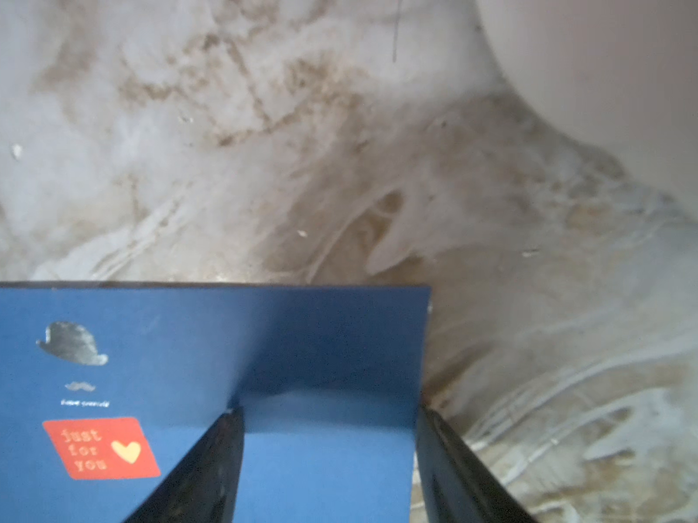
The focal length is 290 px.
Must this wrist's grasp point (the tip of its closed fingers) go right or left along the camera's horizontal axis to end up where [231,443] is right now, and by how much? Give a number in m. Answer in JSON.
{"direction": "left", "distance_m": 0.028}

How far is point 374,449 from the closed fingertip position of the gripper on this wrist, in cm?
1.7

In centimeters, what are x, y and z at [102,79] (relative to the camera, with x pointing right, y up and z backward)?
(-5.7, 3.9, -6.3)

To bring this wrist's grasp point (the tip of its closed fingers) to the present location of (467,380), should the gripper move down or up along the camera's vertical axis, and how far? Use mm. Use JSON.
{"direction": "up", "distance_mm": 17}

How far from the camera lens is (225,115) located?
6.6 centimetres

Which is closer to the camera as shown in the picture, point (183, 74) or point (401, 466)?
point (183, 74)

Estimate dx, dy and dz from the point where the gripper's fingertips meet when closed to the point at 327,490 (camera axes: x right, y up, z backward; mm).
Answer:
(-2, -27, -11)

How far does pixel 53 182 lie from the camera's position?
0.233 feet

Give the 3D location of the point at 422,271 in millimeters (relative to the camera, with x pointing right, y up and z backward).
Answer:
(19, -2, -78)

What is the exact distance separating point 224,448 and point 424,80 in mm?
98

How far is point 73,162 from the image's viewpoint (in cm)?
6.9

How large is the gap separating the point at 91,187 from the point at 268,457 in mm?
95

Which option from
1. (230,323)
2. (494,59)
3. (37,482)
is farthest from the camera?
(37,482)

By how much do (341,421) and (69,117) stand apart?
0.355ft

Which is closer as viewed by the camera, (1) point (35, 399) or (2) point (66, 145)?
(2) point (66, 145)

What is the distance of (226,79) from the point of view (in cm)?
6.3

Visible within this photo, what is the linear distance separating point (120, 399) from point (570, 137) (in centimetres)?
14.4

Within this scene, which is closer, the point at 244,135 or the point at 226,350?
the point at 244,135

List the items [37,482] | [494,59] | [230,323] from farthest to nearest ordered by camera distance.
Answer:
1. [37,482]
2. [230,323]
3. [494,59]

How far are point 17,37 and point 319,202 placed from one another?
0.075 meters

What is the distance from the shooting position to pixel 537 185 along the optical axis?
0.071 meters

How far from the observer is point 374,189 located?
0.234 ft

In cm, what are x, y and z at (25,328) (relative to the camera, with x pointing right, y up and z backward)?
(-10.0, -1.9, -8.4)

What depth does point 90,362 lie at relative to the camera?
88 millimetres

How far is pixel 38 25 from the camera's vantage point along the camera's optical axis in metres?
0.060

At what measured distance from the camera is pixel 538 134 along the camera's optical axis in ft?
0.220

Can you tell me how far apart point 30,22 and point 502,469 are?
0.562 ft
